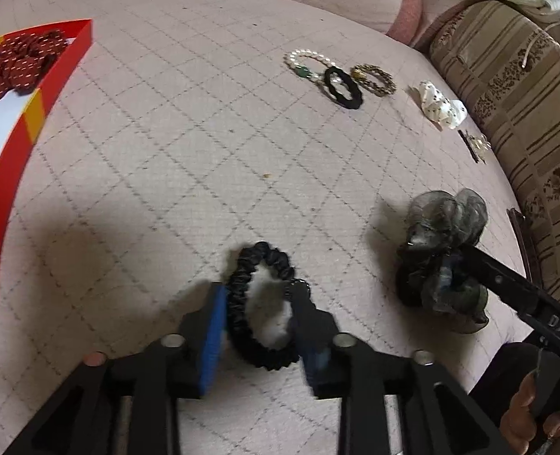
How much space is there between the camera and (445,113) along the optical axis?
29.2 cm

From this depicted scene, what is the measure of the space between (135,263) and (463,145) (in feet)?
1.49

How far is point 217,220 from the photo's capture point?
0.474 ft

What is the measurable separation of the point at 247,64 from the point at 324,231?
0.589 feet

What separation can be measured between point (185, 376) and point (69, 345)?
7.8 centimetres

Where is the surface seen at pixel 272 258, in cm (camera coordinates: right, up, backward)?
(-0.4, -1.7, -14.1)

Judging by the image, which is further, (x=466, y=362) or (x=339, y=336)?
(x=466, y=362)

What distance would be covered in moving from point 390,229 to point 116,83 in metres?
0.25

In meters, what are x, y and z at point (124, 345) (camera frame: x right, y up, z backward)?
(-0.071, -0.056, -0.098)

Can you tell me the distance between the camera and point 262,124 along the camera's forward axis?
7.55 inches

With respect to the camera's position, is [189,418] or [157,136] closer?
[189,418]

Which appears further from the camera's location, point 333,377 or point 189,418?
point 189,418

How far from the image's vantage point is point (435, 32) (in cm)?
48.7

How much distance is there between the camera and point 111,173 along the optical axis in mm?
131

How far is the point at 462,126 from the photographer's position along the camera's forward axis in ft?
1.25

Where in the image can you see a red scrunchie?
(21, 59)

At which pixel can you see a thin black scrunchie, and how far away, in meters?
[261,304], 0.133 meters

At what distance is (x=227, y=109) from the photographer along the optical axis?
7.32 inches

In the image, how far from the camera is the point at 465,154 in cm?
32.6

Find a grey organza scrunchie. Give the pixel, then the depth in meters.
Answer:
[446,227], 0.148 meters
